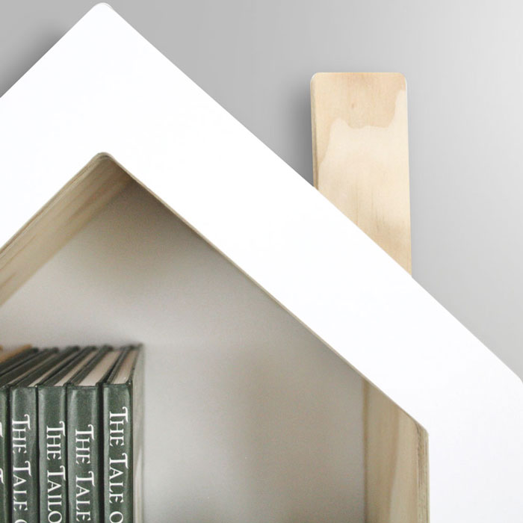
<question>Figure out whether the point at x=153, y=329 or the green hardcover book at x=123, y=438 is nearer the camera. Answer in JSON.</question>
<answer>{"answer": "green hardcover book at x=123, y=438"}</answer>
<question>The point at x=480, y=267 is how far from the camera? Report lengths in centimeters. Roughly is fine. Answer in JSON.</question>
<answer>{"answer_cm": 40}</answer>
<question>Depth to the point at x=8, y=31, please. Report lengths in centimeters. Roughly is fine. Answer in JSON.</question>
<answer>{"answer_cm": 37}</answer>
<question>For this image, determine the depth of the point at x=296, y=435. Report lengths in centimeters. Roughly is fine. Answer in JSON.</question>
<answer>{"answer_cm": 39}</answer>
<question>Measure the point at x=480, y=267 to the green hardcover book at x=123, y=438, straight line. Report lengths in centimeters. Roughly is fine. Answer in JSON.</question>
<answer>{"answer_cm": 19}</answer>
